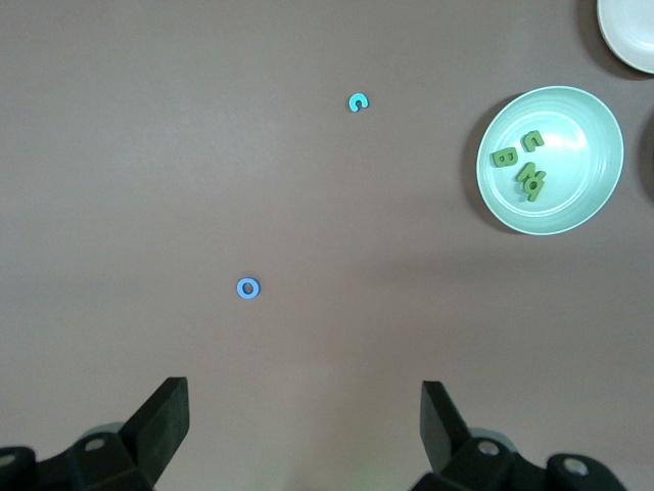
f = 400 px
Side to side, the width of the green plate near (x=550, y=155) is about 19.7 cm.
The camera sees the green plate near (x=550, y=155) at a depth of 55.3 cm.
